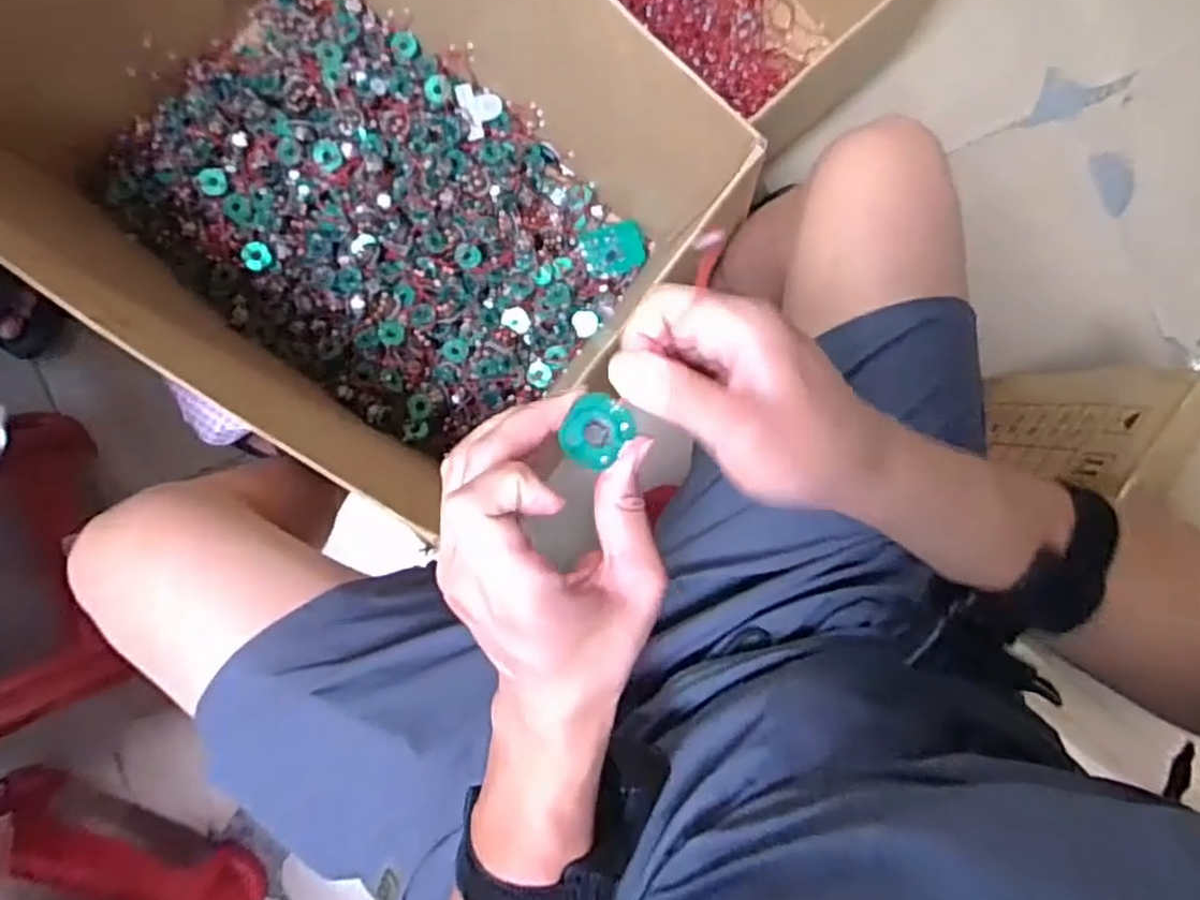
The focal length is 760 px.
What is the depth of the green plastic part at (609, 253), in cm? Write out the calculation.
Opposite edges: (579, 245), (648, 245)
Real size ≈ 9.5 cm
Size in the image = 648 − 579 = 69 px
Distance from the camera = focal length × real size / size in the image = 760 × 9.5 / 69 = 104.6 cm
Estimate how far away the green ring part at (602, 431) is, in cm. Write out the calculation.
Opposite edges: (617, 400), (575, 464)
Real size ≈ 3.2 cm
Size in the image = √((617 − 575)² + (464 − 400)²) = 77 px
Distance from the camera = focal length × real size / size in the image = 760 × 3.2 / 77 = 31.6 cm
